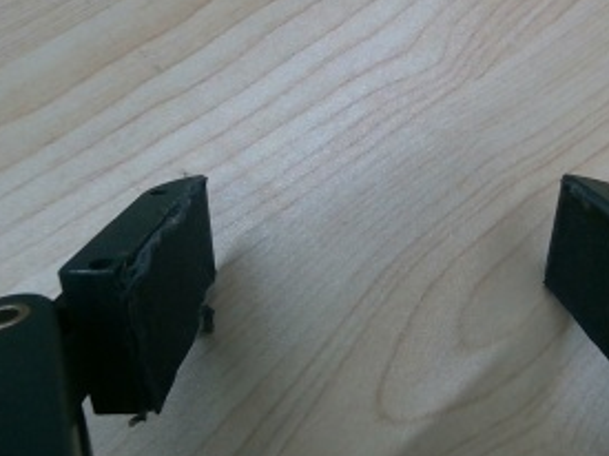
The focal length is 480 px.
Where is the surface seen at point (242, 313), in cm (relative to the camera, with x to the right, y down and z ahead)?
(-1.3, 1.8, 10.2)

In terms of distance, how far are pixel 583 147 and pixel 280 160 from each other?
0.07m

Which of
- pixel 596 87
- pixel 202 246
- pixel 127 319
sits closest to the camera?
pixel 127 319

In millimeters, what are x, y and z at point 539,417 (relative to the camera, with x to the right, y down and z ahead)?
(45, 36, 88)

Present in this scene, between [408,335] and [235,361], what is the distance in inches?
1.39

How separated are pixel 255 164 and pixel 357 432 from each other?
0.207 feet

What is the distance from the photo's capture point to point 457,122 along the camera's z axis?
116 millimetres

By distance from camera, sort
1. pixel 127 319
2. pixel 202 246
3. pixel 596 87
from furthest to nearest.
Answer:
1. pixel 596 87
2. pixel 202 246
3. pixel 127 319

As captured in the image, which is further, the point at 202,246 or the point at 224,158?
the point at 224,158

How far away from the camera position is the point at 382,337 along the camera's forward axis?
0.319ft

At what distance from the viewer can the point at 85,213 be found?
114 mm

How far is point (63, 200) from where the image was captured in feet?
0.38

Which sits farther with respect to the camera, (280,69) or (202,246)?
(280,69)

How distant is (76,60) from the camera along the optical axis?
0.13 m

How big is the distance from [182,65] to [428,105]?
2.58 inches

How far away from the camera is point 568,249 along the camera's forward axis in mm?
84

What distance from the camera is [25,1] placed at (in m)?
0.14

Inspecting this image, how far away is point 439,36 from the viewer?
127mm

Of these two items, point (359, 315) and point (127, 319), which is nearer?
point (127, 319)

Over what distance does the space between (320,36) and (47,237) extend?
8.4 centimetres

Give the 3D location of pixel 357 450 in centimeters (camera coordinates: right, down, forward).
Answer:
(1.0, 4.2, 9.0)

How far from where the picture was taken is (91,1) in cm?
14.2
